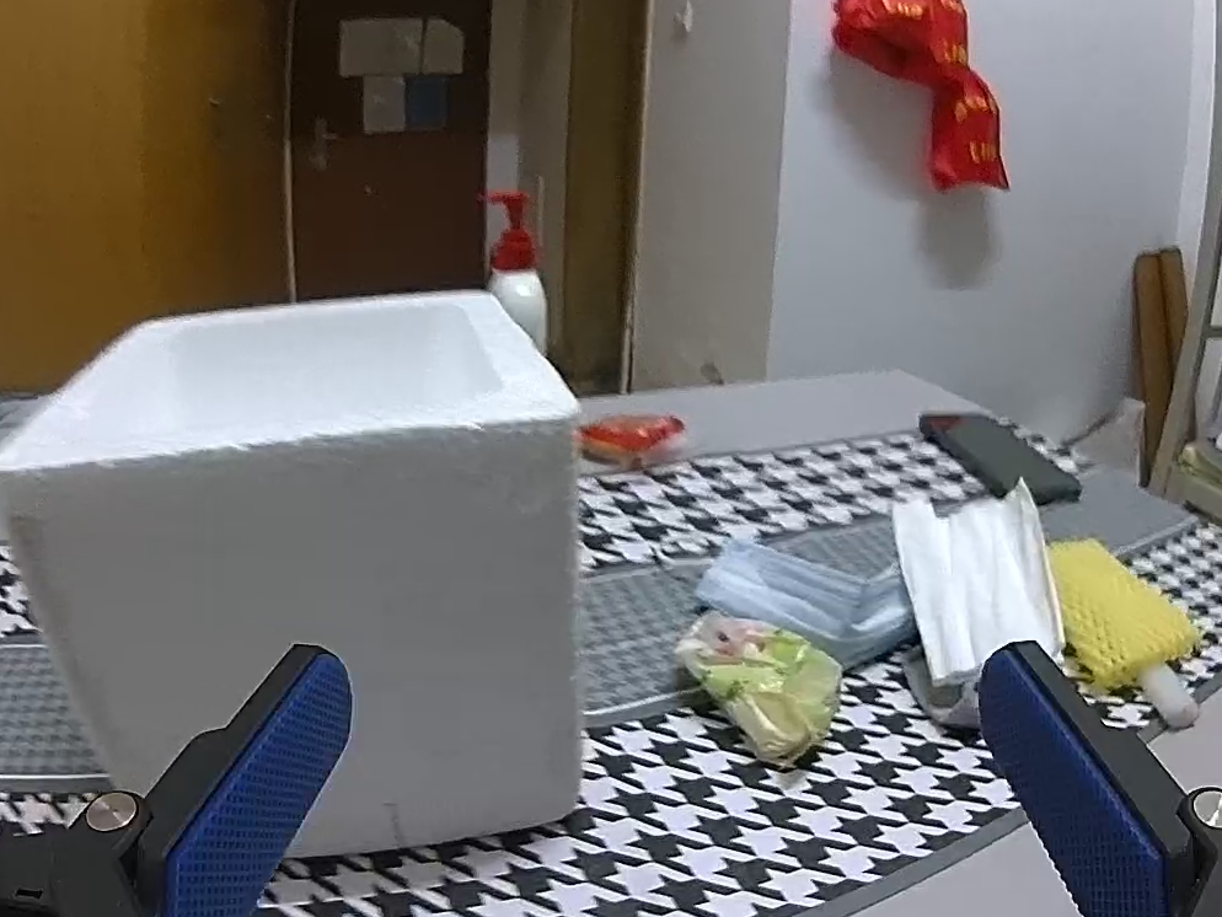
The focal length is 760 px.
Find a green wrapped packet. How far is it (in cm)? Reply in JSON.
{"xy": [764, 679], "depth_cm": 29.9}
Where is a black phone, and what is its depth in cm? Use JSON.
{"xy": [997, 451], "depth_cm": 58.0}
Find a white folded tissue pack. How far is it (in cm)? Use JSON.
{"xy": [979, 574], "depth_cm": 35.1}
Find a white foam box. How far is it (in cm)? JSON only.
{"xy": [315, 556], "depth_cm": 18.8}
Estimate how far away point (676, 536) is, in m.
0.463
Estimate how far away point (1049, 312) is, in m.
1.921
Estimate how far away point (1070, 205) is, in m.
1.826
